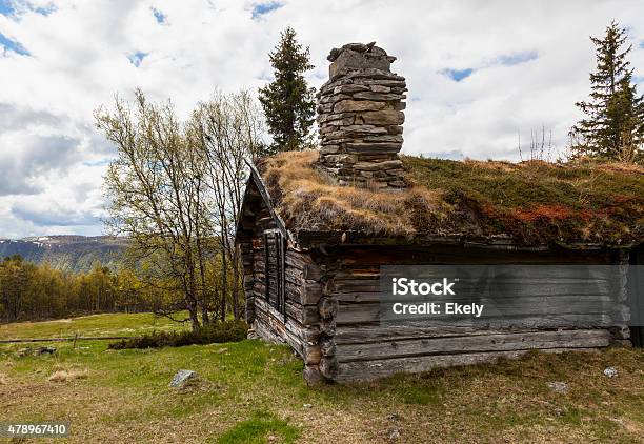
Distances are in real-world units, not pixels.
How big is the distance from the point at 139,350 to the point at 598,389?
14.5 m

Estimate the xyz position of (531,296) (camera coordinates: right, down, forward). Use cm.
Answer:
(450, 159, 906)

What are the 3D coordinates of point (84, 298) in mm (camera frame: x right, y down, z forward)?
(-42111, 13539, 75000)

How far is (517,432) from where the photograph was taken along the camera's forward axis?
6.00 m

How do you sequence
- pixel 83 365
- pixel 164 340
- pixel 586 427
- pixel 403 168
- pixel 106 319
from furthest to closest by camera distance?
pixel 106 319 → pixel 164 340 → pixel 83 365 → pixel 403 168 → pixel 586 427

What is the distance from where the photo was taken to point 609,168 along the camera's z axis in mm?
12875

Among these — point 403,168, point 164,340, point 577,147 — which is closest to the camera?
point 403,168

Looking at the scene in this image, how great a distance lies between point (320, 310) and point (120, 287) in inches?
763

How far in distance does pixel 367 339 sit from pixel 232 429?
9.59 feet

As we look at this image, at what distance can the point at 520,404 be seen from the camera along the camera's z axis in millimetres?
6809

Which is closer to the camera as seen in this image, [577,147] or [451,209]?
[451,209]

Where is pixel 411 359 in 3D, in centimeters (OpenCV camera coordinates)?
(176, 269, 827)

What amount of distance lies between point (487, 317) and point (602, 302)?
2934mm

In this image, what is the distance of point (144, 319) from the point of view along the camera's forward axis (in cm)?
4144

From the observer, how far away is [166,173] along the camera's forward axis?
883 inches

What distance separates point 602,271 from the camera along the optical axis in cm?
948

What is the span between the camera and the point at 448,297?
856 cm

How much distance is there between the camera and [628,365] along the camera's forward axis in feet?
27.5

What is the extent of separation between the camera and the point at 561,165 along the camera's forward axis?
13.7m

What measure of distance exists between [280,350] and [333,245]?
4.68m

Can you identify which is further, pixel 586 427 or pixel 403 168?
pixel 403 168

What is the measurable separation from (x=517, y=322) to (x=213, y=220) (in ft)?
59.5

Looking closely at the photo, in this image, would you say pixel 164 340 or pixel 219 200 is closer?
pixel 164 340
